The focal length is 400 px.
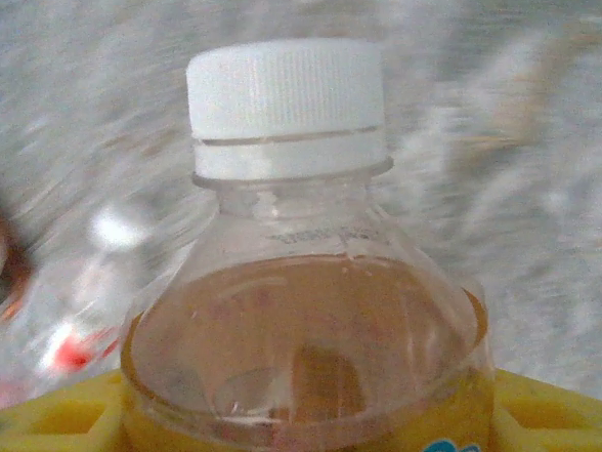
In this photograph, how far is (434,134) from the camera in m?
0.19

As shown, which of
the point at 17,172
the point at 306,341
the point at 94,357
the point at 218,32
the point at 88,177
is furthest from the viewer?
the point at 17,172

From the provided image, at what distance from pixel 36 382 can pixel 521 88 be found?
440 millimetres

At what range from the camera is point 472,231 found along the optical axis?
19.1 cm

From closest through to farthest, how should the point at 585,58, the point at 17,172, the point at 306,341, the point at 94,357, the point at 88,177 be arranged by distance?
the point at 306,341 < the point at 585,58 < the point at 94,357 < the point at 88,177 < the point at 17,172

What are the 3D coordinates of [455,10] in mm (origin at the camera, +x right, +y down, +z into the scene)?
(71, -99, 182)

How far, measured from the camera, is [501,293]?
189mm

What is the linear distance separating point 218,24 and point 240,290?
0.22 m

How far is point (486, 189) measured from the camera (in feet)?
0.61

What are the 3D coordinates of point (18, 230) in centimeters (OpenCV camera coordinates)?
(-26.1, 0.4, 36.8)

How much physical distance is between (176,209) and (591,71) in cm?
24.0

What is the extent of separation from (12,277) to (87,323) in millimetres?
136

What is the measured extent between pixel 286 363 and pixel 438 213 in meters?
0.15

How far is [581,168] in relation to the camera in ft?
0.55

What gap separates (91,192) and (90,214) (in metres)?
0.02

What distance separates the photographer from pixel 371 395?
0.06 m

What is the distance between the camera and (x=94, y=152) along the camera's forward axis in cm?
30.6

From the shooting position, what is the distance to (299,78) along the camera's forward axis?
68 millimetres

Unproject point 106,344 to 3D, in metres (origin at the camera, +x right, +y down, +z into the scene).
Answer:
(-0.139, 0.085, 0.285)

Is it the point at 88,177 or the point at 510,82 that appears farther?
the point at 88,177

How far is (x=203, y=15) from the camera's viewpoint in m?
0.24

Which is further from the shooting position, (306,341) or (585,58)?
(585,58)

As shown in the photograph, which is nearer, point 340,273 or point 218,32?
point 340,273
